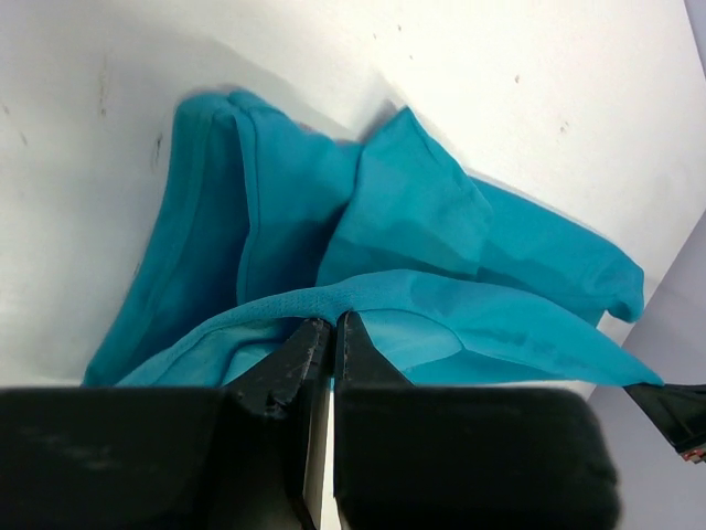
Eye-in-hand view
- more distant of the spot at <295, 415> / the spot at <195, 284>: the spot at <195, 284>
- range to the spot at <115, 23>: 14.5 cm
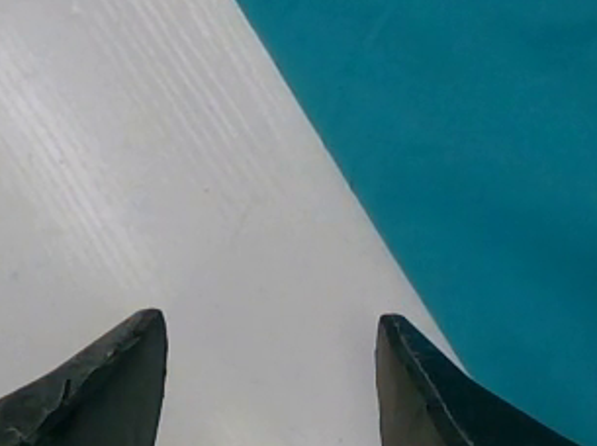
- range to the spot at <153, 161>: 29.5 cm
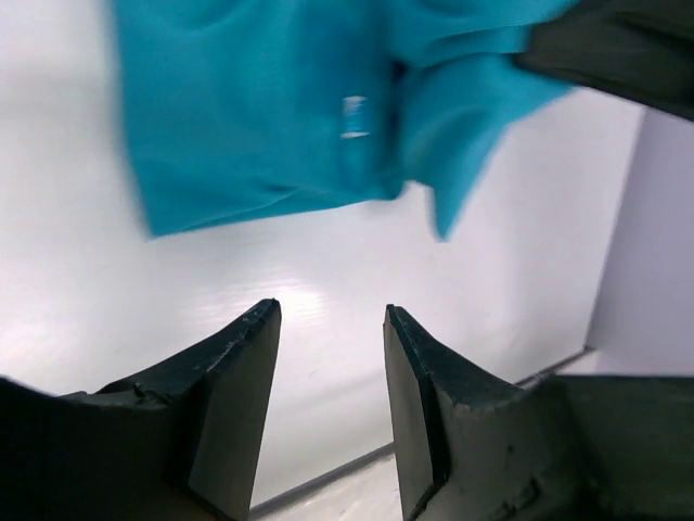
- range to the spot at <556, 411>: 3.4 cm
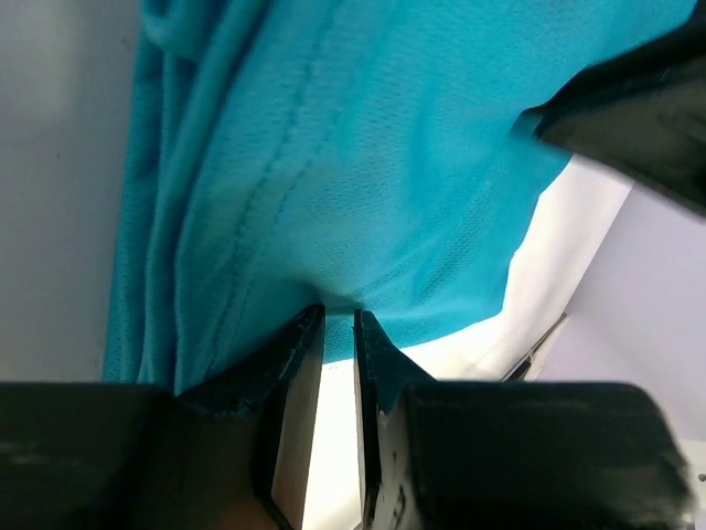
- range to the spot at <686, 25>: 13.5 cm
